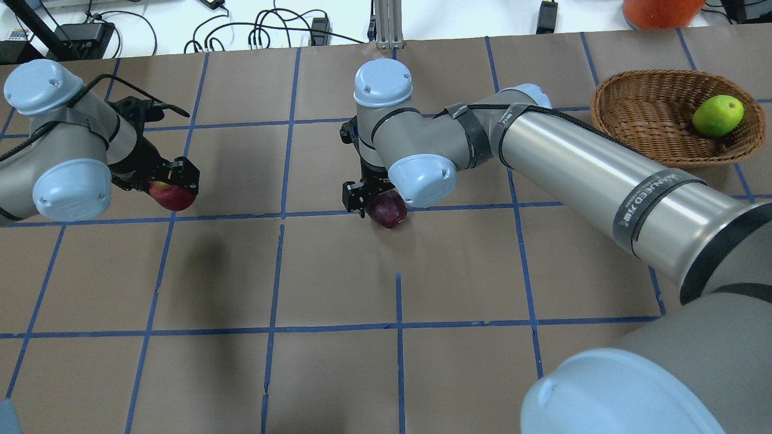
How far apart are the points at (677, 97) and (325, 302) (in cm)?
88.8
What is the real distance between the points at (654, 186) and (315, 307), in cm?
62.1
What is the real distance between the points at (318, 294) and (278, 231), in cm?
16.2
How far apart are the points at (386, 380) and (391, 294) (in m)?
0.15
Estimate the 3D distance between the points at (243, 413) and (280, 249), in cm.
30.6
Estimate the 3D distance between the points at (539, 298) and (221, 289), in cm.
61.6
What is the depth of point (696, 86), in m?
0.92
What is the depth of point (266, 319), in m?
0.80
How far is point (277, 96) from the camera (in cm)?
103.2
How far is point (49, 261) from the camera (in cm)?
87.8
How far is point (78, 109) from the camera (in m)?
0.52
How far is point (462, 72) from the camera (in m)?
1.03
